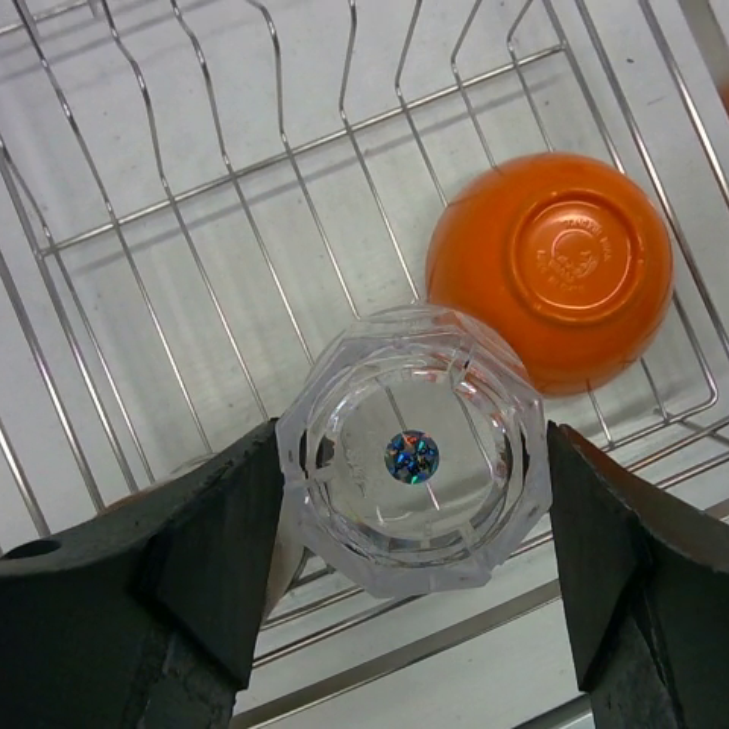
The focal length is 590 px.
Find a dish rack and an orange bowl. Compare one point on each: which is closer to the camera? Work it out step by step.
Dish rack: pixel (210, 181), depth ≈ 30.7 cm
Orange bowl: pixel (550, 249), depth ≈ 23.5 cm
Compare the depths: 23.5 < 30.7
Closer to the camera: orange bowl
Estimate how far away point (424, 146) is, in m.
0.313
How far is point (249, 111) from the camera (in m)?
0.309
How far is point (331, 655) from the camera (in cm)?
30.6
